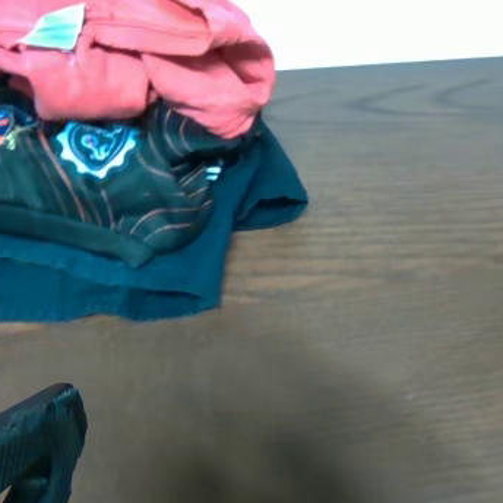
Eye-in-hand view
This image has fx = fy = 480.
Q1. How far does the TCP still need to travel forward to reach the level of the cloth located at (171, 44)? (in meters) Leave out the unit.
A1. 0.242

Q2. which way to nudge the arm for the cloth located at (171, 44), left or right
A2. left

